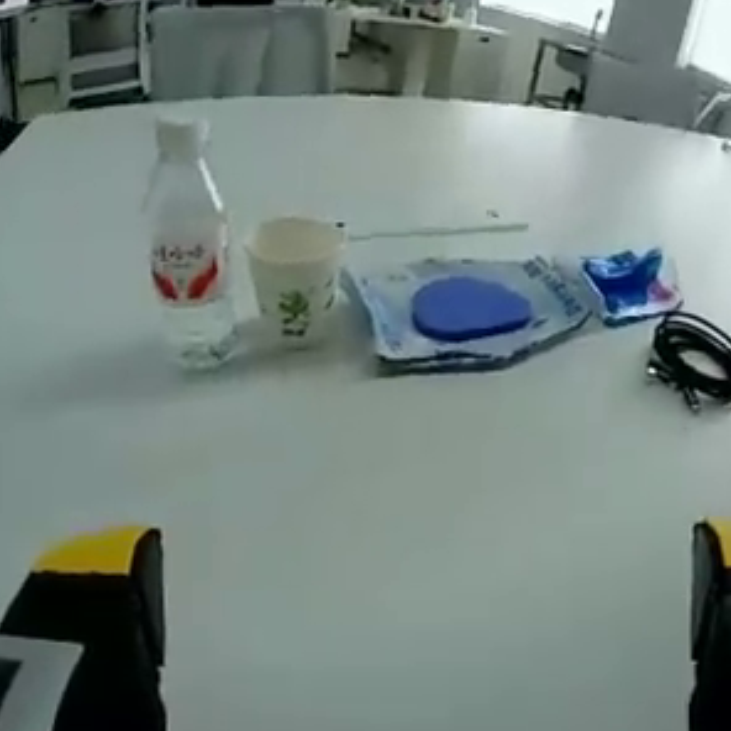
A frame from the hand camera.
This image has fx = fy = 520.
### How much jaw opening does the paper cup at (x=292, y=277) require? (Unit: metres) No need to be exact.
0.06 m

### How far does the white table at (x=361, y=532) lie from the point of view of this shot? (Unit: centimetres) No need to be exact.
27 cm

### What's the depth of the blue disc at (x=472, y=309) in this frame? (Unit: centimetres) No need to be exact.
44 cm

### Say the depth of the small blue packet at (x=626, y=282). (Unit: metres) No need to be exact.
0.52 m

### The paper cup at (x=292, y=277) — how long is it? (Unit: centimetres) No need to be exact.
9 cm

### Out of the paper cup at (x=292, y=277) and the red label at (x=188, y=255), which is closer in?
the red label

